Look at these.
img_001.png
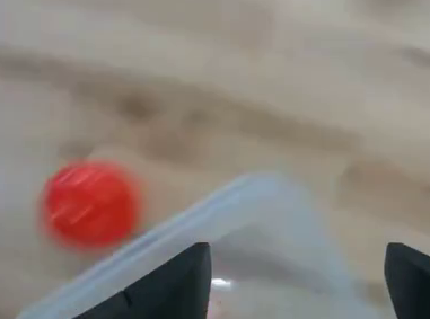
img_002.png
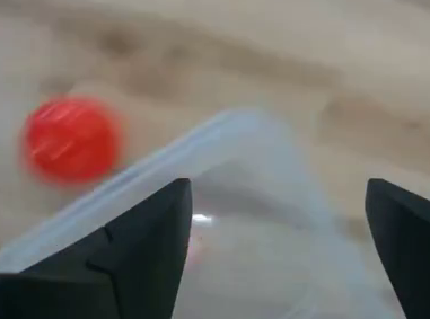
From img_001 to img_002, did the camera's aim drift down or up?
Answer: down
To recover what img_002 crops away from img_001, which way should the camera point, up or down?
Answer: up
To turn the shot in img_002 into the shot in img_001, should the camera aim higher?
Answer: yes
